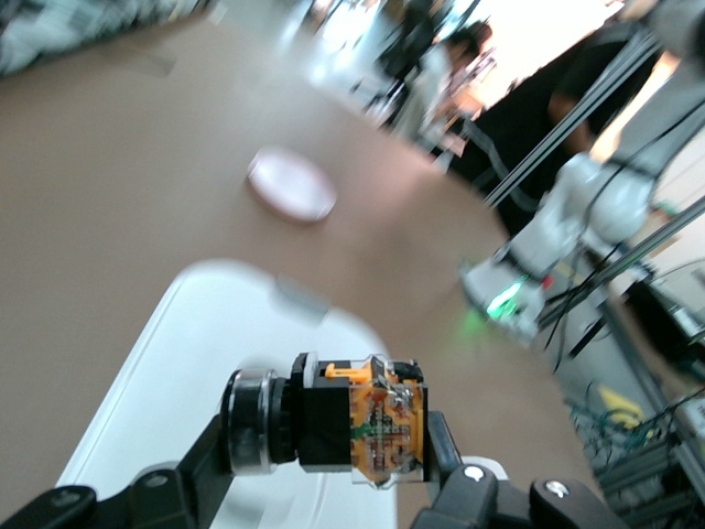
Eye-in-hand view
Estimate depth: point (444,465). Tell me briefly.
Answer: 11.9 cm or so.
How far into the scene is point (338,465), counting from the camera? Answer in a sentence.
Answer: The depth is 14.2 cm.
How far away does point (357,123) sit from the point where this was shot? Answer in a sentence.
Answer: Its depth is about 149.4 cm.
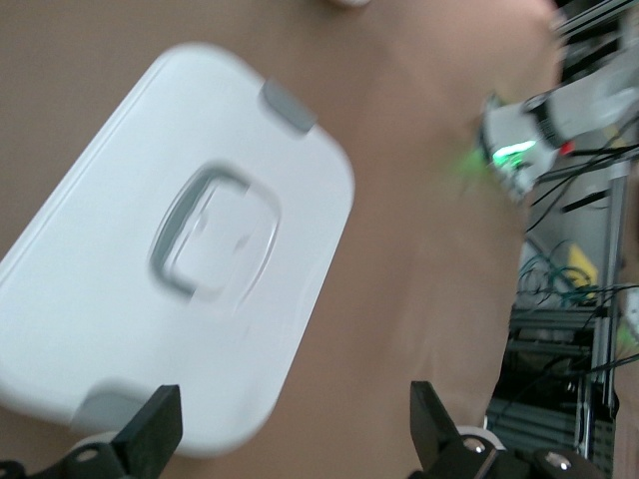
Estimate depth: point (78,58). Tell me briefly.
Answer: 43.8 cm or so.
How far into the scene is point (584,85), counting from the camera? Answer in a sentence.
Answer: The depth is 78.0 cm.
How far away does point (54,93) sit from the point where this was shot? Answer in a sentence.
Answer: Its depth is about 41.9 cm.
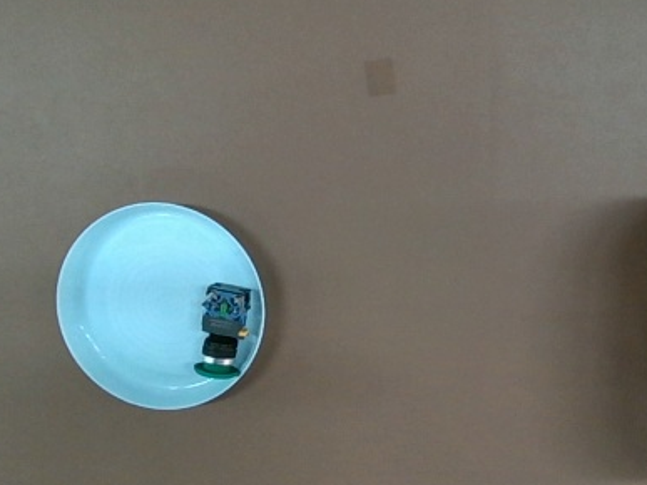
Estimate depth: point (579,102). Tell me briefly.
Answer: 52.6 cm or so.
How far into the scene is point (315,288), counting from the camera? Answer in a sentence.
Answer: The depth is 57.5 cm.
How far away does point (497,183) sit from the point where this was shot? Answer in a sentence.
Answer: Its depth is about 54.3 cm.
